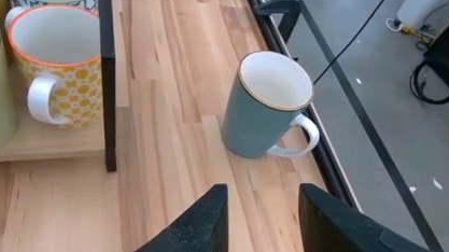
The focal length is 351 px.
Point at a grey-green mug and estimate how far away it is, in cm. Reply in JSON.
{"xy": [266, 105], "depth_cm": 38.5}
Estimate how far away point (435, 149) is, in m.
1.900
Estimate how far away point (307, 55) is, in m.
2.087
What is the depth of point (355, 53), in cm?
224.7
